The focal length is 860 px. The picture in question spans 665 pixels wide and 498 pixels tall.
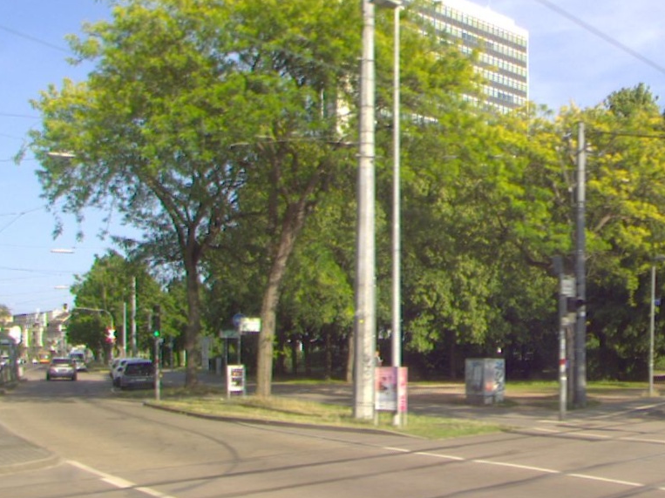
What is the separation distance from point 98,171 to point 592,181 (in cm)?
2018

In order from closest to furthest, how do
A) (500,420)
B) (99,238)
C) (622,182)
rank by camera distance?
(500,420), (622,182), (99,238)

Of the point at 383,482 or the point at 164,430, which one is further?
the point at 164,430

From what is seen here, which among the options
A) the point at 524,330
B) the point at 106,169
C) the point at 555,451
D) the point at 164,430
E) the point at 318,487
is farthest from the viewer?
the point at 524,330

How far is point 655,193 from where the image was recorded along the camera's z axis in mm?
27570

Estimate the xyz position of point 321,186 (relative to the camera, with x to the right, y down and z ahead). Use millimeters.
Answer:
(-290, -2086, 31121)

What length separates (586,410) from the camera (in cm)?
2342

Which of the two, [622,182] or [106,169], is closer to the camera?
[622,182]

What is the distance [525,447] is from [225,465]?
526 cm

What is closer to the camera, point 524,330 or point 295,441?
point 295,441

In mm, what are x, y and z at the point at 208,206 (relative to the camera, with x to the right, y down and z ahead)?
(-4506, -1454, 34299)

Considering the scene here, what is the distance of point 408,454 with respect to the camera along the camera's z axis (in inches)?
544

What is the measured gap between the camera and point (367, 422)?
19.3m

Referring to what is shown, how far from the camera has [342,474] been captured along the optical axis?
11374mm

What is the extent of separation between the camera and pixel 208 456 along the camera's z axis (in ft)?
46.0

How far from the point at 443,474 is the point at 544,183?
19.6 m

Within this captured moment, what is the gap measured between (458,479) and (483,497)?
1460 millimetres

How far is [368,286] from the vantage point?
21052mm

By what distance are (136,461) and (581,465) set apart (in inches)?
262

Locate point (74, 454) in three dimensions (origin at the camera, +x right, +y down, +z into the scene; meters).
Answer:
(-4.11, 3.24, 14.63)

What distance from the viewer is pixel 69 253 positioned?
56.9 metres

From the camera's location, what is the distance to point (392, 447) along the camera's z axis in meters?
14.9

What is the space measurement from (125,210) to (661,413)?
91.7 ft
